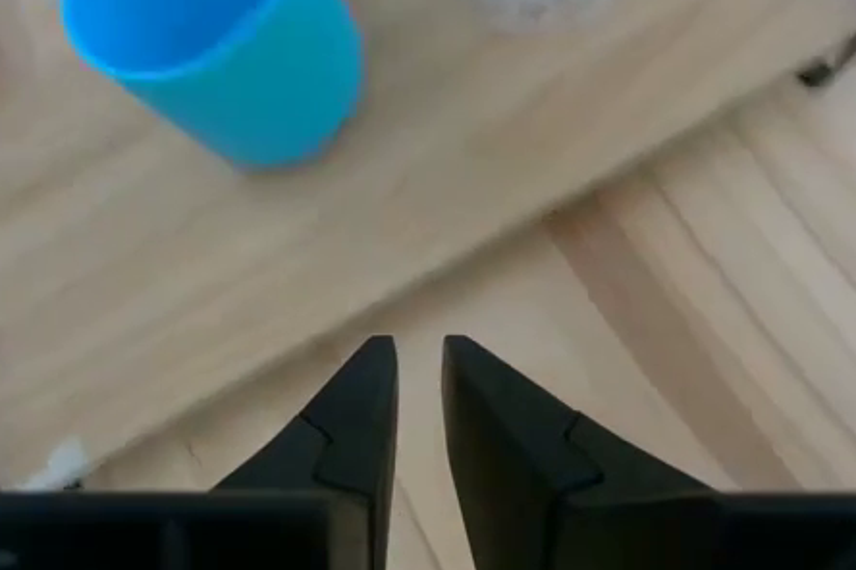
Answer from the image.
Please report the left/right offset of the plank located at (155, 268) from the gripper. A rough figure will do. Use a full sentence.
The arm's lateral step to align the jaws with the plank located at (155, 268) is 109 millimeters to the left.
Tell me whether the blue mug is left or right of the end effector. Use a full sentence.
In this image, the blue mug sits on the gripper's left.
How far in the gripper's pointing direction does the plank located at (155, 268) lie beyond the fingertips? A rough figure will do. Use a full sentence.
The fingertips would draw even with the plank located at (155, 268) after a forward move of 166 millimeters.
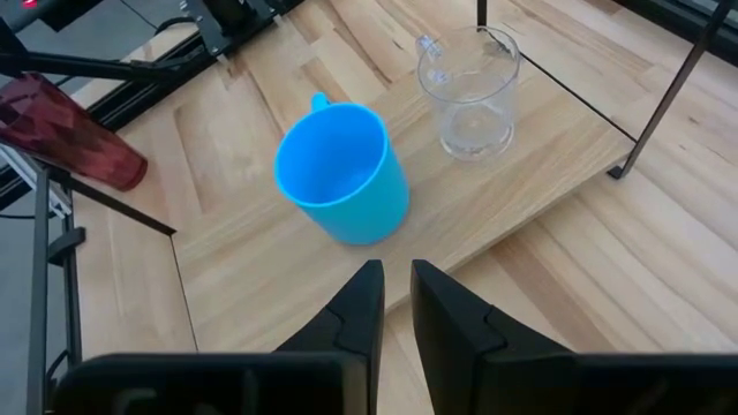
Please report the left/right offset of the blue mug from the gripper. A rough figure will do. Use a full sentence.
The arm's lateral step to align the jaws with the blue mug is 37 millimeters to the left.
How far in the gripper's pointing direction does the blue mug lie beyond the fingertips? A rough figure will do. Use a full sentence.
The fingertips would draw even with the blue mug after a forward move of 236 millimeters.
